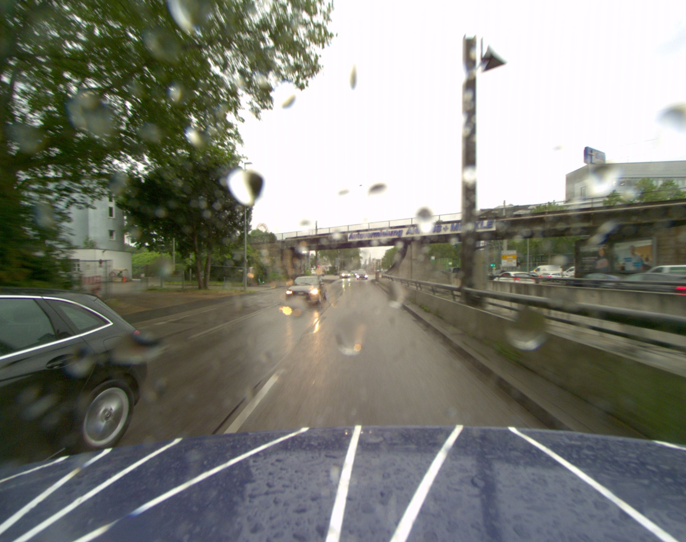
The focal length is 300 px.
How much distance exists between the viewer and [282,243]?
4733 centimetres

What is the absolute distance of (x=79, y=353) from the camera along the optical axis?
8.78 feet

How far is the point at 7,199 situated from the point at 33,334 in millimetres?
12409

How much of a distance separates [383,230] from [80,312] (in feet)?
110

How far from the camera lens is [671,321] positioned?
914 centimetres

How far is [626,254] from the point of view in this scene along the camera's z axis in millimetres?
24530

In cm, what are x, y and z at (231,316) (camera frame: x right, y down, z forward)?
(-435, 180, 1198)

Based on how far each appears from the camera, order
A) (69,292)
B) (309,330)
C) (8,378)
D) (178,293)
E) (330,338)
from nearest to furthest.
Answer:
1. (8,378)
2. (330,338)
3. (309,330)
4. (69,292)
5. (178,293)

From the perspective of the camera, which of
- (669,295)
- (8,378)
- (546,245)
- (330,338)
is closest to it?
(8,378)

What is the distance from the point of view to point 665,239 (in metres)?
21.5

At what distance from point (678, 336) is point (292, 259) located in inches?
1654

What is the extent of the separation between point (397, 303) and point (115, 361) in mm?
12232

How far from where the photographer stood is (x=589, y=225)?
24.1 meters

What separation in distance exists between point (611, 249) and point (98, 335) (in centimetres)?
3537

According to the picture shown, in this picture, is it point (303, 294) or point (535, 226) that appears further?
point (535, 226)

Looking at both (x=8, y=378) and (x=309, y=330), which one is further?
(x=309, y=330)

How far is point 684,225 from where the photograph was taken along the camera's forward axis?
70.4 feet

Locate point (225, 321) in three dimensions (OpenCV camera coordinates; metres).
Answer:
(-4.18, 1.81, 10.90)

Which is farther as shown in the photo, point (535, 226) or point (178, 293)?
point (535, 226)

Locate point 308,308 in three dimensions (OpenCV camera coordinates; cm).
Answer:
(-158, 177, 1417)

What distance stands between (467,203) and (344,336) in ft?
14.4

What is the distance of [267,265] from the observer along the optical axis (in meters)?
37.0

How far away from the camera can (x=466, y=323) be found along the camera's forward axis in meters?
6.23
